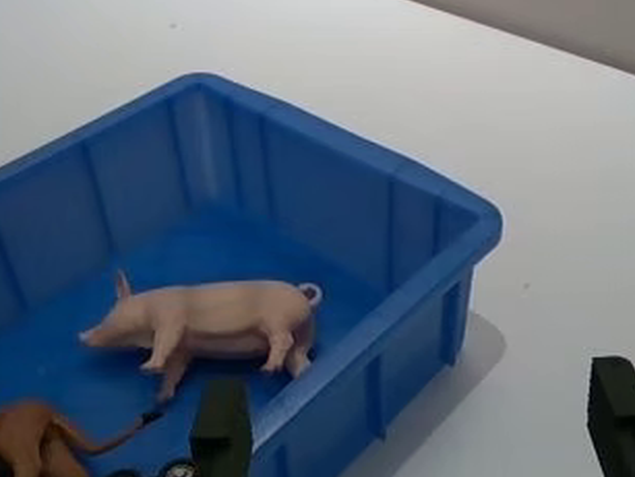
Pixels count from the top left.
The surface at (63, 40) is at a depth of 56.7 cm.
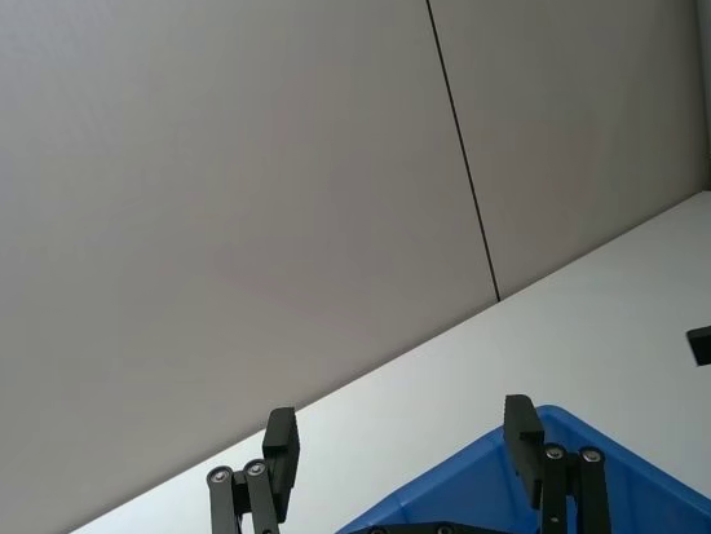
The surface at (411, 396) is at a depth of 51.4 cm.
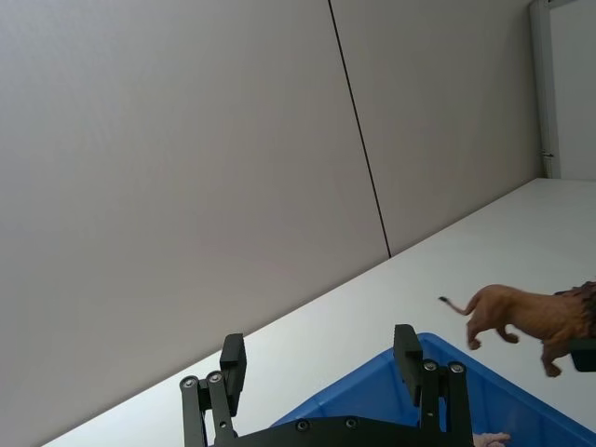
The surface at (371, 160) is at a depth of 60.1 cm.
